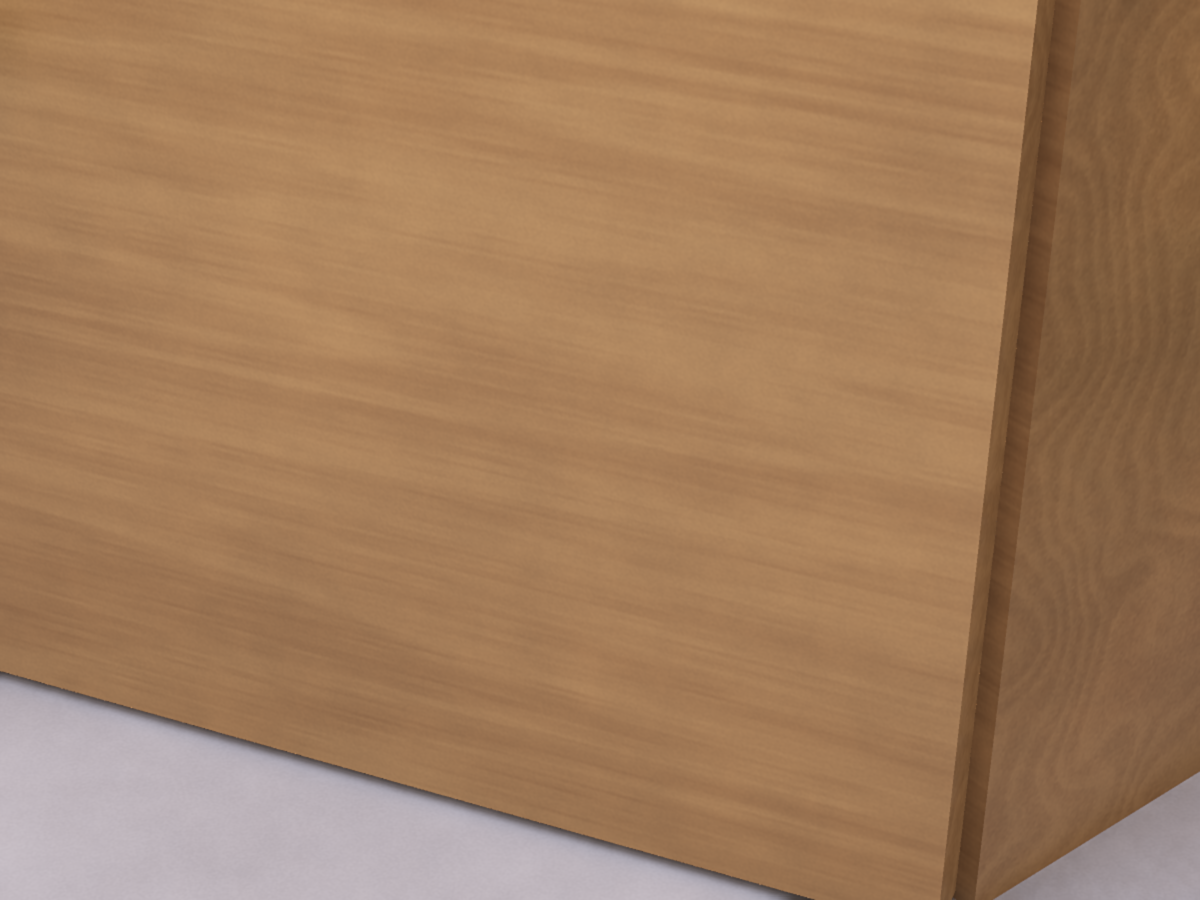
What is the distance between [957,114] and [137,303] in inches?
7.17

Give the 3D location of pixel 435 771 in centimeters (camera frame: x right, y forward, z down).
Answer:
(-3.6, 55.4, 7.0)

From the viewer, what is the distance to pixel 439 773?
55.4cm

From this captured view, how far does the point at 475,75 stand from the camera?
1.524 ft

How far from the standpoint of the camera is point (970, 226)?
44.0cm

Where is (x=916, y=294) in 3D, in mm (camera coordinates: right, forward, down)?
(56, 451, -28)

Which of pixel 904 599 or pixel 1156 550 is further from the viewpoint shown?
pixel 1156 550

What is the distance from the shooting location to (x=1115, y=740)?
0.540m

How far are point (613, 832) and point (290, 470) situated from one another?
0.103 metres

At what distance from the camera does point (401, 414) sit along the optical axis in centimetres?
51.0

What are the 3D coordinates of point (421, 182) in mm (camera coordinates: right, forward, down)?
(-34, 480, -50)

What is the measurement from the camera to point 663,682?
20.35 inches

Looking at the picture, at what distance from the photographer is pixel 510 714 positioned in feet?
1.763

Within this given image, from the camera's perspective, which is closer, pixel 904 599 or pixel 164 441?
pixel 904 599

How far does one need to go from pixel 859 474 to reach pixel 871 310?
35 mm

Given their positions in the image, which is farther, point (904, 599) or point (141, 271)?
point (141, 271)

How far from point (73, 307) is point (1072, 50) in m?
0.217

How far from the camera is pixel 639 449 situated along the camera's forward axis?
49.1 cm

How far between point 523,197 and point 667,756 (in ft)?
0.411

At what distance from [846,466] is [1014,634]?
0.053 meters

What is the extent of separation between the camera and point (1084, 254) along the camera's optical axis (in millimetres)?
458
